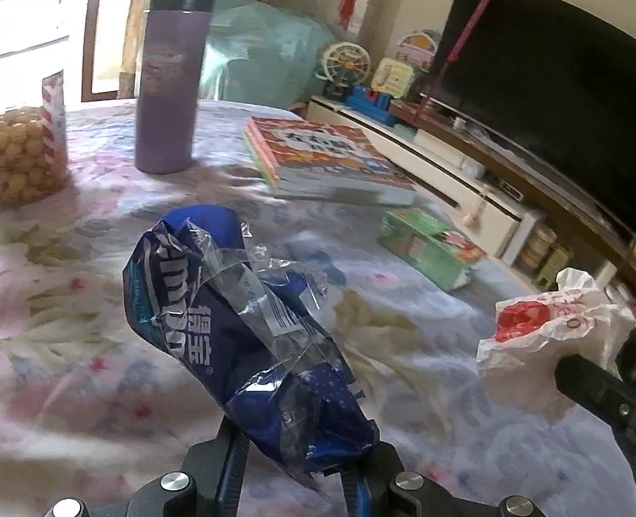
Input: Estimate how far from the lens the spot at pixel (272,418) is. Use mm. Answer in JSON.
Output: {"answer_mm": 80}
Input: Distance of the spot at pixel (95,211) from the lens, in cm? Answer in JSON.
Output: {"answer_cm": 25.4}
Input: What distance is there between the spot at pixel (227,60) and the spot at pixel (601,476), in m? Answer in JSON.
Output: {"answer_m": 1.680}
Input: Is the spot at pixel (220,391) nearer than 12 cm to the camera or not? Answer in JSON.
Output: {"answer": true}
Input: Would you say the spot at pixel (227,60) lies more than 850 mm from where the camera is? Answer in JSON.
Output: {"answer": true}
